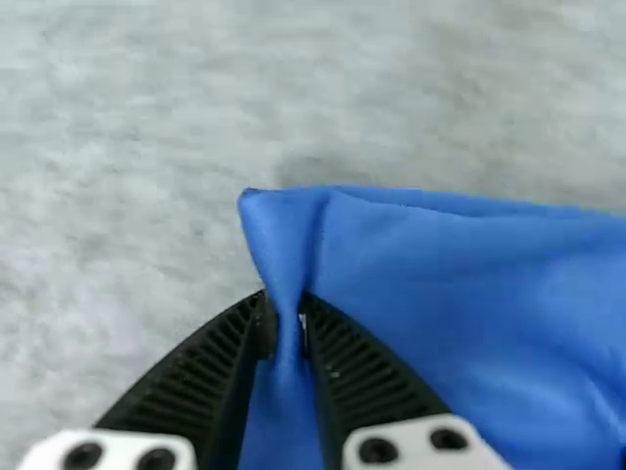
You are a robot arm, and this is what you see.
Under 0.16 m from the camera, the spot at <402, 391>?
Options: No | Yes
Yes

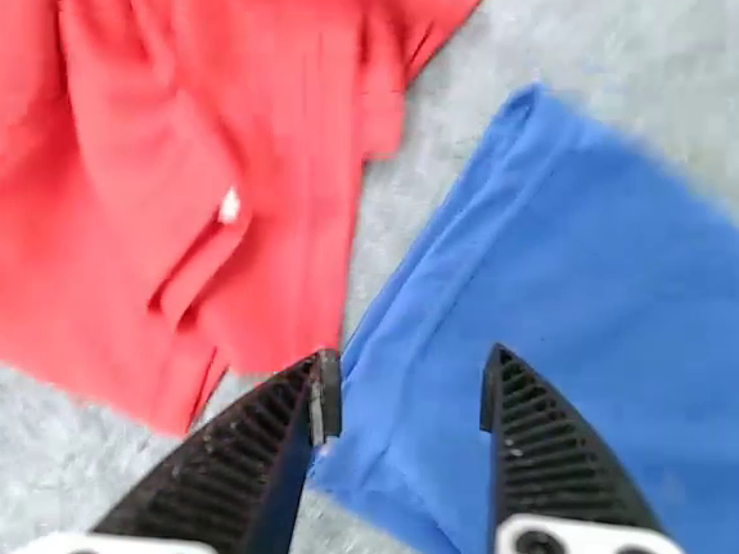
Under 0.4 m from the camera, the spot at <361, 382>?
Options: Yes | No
Yes

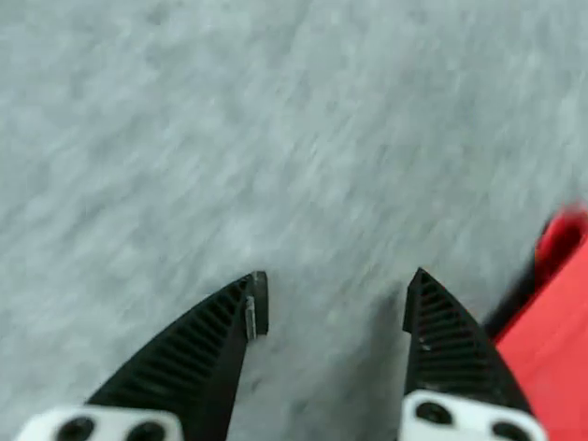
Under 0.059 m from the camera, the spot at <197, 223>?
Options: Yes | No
No

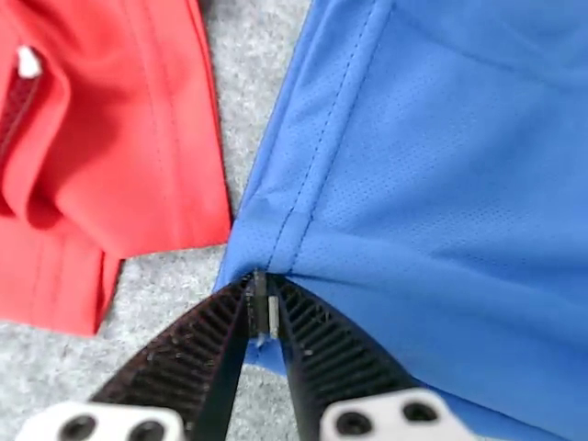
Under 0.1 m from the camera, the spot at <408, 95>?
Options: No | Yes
No

